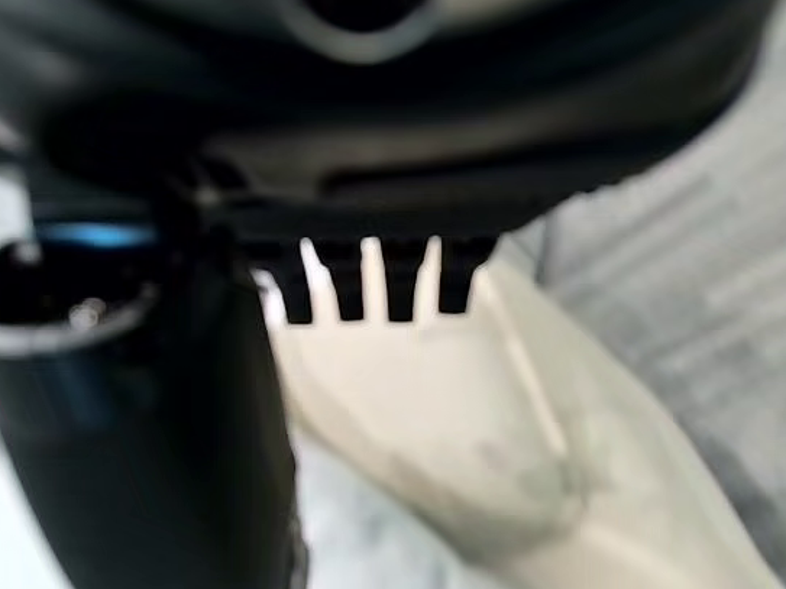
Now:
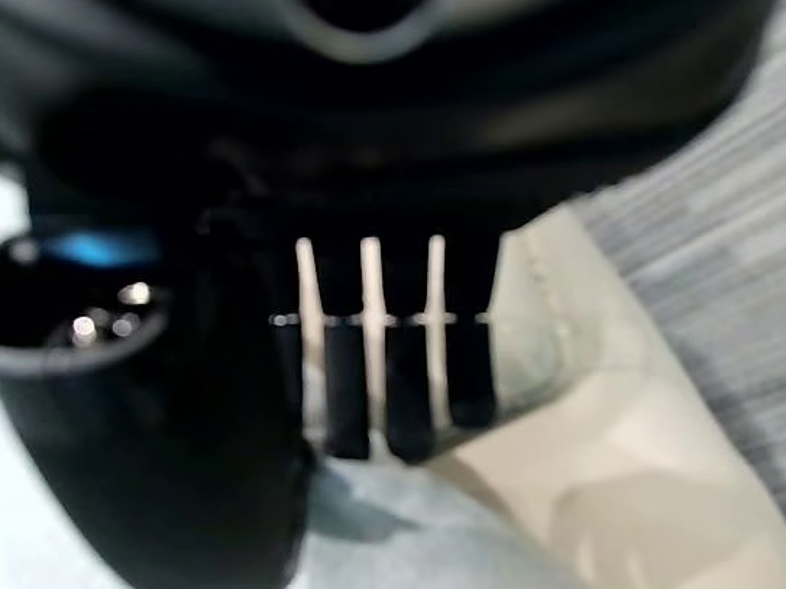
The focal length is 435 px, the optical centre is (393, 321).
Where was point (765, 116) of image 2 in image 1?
[774, 211]
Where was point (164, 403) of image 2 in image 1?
on the gripper
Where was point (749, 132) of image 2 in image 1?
[759, 226]
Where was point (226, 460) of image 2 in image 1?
on the gripper
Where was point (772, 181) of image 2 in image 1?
out of view
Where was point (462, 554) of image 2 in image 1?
out of view
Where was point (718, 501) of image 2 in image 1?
out of view
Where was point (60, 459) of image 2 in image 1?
on the gripper
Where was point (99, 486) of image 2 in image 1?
on the gripper
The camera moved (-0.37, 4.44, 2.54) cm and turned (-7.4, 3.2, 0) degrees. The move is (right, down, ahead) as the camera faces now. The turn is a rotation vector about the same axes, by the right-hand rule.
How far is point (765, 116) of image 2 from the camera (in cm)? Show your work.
Same point in image 1: (774, 211)
Lens distortion: small
Corrected for the turn = (774, 211) rotated by (7.4, -3.2, 0) degrees = (747, 156)
Shift in y = 156 - 116 = 40 px
Pixels from centre = 156 - 321 = -165 px
Depth = (focal length · move down - pixels from centre · move ahead) / shift = (435 · 4.44 - (-165) · 2.54) / 40 = (1931.4 - (-419.1)) / 40 = 2350.5 / 40 = 58.8 cm
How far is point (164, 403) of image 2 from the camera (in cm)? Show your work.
Same point in image 1: it moves with the camera, so can't triangulate
Depth ≈ 6.6 cm
